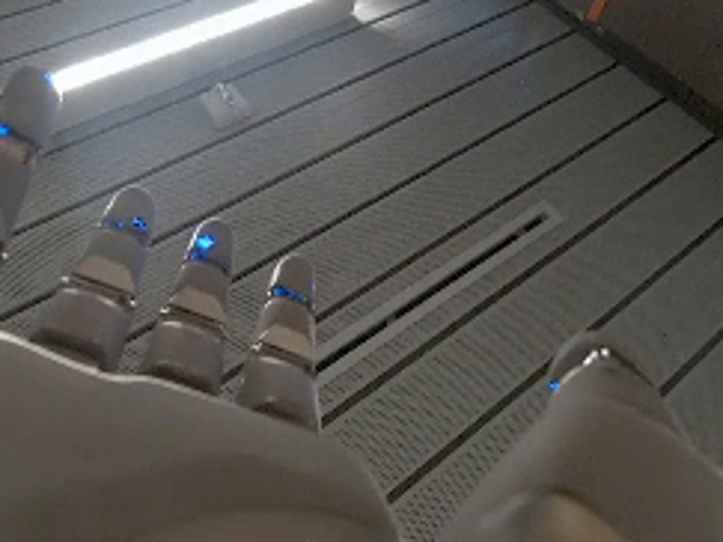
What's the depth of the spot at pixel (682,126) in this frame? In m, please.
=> Roughly 2.15 meters.
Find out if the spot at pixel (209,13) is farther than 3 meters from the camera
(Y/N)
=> N.
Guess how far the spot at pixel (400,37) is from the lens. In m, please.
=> I'd estimate 2.18 meters.
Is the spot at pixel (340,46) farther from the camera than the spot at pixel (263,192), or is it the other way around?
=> My answer is the spot at pixel (340,46).
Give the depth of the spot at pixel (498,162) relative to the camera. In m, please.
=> The depth is 1.93 meters.
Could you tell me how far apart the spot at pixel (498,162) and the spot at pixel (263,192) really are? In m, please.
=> ~0.69 meters
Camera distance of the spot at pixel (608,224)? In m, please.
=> It's roughly 1.87 meters from the lens.
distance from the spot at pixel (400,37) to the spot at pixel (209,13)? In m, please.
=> ~0.64 meters
